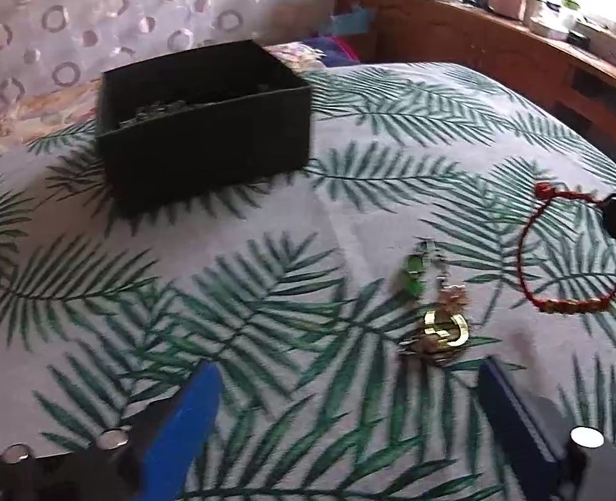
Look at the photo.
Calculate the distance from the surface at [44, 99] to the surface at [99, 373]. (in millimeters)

1389 mm

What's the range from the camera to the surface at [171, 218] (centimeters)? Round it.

21 cm

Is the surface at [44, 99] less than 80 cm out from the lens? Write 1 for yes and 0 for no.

0

